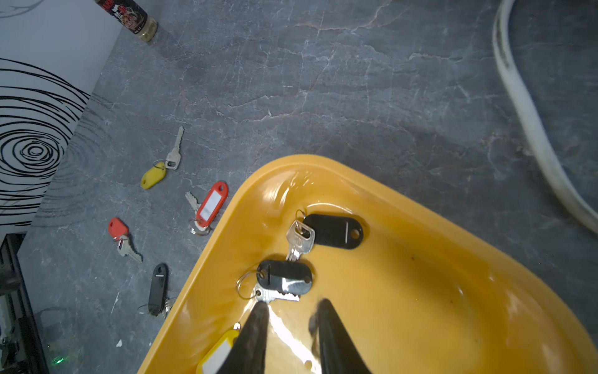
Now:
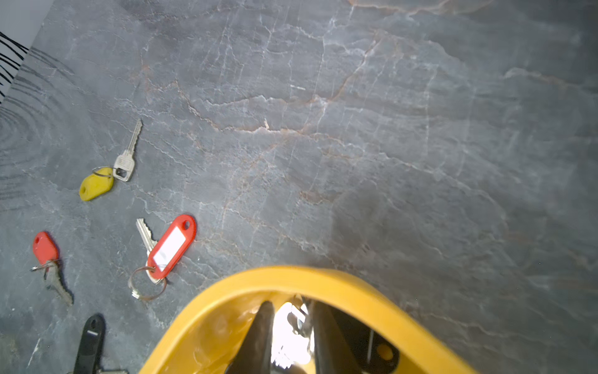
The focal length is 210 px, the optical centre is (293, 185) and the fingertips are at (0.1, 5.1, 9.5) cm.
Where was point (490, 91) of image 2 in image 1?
[401, 68]
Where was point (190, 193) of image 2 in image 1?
[222, 167]
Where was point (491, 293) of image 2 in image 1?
[410, 184]
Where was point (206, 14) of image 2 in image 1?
[223, 49]
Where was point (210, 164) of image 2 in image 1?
[234, 145]
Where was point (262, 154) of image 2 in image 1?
[268, 132]
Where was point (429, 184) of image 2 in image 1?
[371, 130]
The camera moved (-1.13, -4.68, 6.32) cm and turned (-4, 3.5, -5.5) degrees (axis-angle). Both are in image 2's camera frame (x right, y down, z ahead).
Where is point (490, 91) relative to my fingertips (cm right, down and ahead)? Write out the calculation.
Same point in image 1: (401, 68)
Lens distortion: small
Corrected for the turn = (401, 68) rotated by (4, -3.5, 5.5) degrees = (401, 63)
Parallax in x = 401 - 490 = -89 px
Pixels from centre = 401 - 293 = 108 px
Depth = (focal length × move right - pixels from centre × move ahead) / parallax = (210 × (-1.13) - 108 × 6.32) / (-89) = (-237.3 - 682.56) / (-89) = -919.86 / (-89) = 10.3 cm
Right of the camera ≈ 9.7 cm
Down from the camera ≈ -4.3 cm
Offset = (right, down, depth) - fingertips = (9.7, -4.3, 10.3) - (0.1, 5.1, 9.5) = (9.6, -9.4, 0.8) cm
Between the fingers? no
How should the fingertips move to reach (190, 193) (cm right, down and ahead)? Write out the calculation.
Same point in image 1: (222, 167)
Lens distortion: small
Corrected for the turn = (222, 167) rotated by (4, -3.5, 5.5) degrees = (209, 144)
Parallax in y = 144 - 193 = -49 px
Pixels from centre = 144 - 185 = -41 px
Depth = (focal length × move down - pixels from centre × move ahead) / parallax = (210 × (-4.68) - (-41) × 6.32) / (-49) = (-982.8 - (-259.12)) / (-49) = -723.68 / (-49) = 14.8 cm
Right of the camera = (x - centre x) × depth / focal length = (190 - 293) × 14.8 / 210 = -7.3 cm
Down from the camera = (y - centre y) × depth / focal length = (193 - 185) × 14.8 / 210 = 0.6 cm
Offset = (right, down, depth) - fingertips = (-7.3, 0.6, 14.8) - (0.1, 5.1, 9.5) = (-7.4, -4.5, 5.3) cm
Between the fingers? no
